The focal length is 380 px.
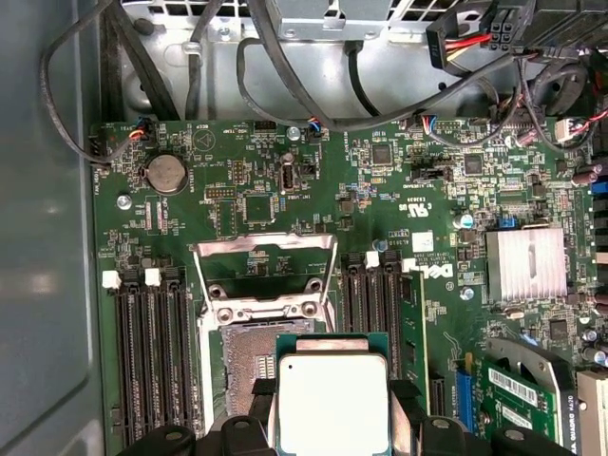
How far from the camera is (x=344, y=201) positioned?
218 millimetres

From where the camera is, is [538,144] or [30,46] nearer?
[30,46]

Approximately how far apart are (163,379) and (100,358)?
1.40 inches

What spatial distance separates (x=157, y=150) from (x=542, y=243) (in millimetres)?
230

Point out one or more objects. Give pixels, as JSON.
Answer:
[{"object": "thin silver-grey cpu cover", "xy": [223, 247]}]

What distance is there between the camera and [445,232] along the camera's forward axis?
0.227 m

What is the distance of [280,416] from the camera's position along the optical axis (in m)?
0.124

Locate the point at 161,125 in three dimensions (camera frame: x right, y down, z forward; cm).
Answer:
(-7.9, -5.9, 20.7)

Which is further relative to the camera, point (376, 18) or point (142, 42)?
point (142, 42)

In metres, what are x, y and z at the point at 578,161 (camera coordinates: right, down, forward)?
(0.176, -0.046, 0.239)

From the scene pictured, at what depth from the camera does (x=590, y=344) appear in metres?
0.237

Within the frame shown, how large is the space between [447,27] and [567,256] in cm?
16.0

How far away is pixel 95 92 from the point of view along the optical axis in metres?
0.211

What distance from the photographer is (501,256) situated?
0.719 ft

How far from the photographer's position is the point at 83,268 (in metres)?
0.193

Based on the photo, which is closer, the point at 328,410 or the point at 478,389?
the point at 328,410

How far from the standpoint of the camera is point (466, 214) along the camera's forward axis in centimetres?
22.1

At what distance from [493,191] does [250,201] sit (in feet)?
0.489
